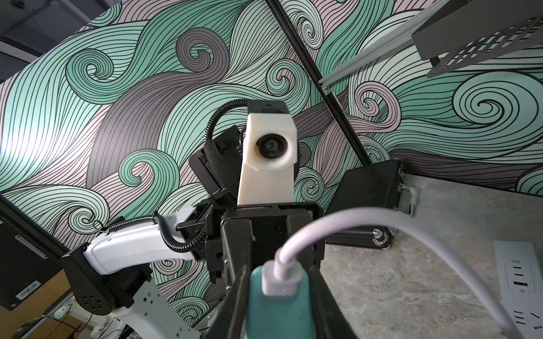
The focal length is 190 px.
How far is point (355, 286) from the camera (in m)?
0.462
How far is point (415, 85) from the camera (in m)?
0.470
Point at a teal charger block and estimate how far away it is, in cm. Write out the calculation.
Pixel: (278, 318)
Edge pixels: (248, 302), (310, 302)
Span in pixels = 310 − 248 = 62 px
True span ≈ 2.3 cm
Depth = focal length × true span / span in pixels = 190 × 2.3 / 62 = 7.0 cm
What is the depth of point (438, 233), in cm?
43.3
